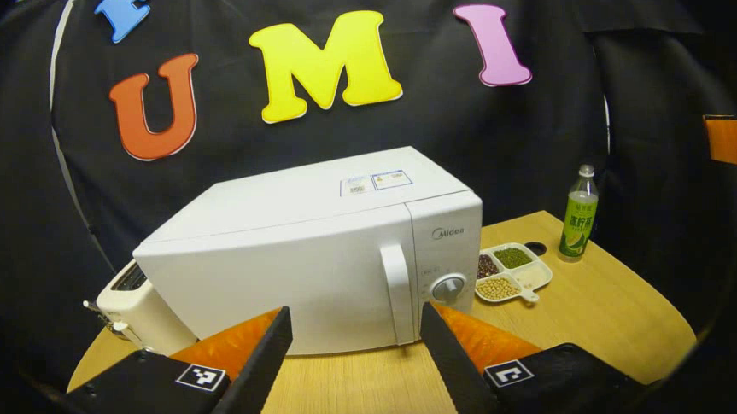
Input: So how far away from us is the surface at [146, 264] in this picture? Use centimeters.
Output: 23
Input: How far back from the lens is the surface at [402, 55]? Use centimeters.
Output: 57
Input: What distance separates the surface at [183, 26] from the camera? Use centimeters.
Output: 42
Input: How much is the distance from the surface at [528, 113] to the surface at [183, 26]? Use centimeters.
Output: 96
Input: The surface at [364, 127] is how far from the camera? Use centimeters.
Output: 63
